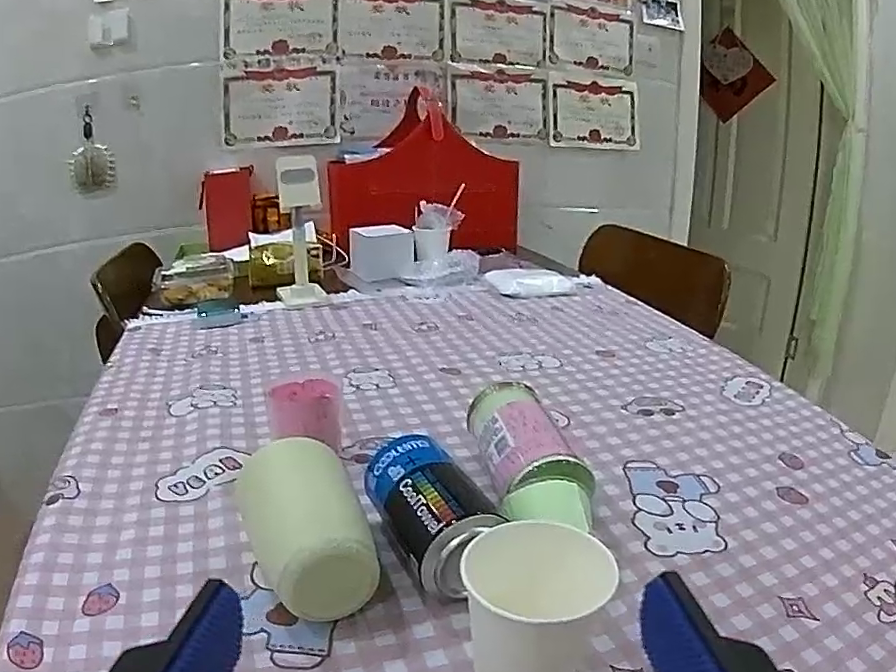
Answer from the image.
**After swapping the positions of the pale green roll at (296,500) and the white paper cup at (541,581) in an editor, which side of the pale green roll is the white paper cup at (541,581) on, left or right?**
left

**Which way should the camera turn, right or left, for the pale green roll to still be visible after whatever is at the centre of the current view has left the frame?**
left

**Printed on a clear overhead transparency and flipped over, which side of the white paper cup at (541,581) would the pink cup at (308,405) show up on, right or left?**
right

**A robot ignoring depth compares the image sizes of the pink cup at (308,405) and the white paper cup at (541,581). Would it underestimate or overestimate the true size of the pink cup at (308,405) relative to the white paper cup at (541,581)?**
underestimate

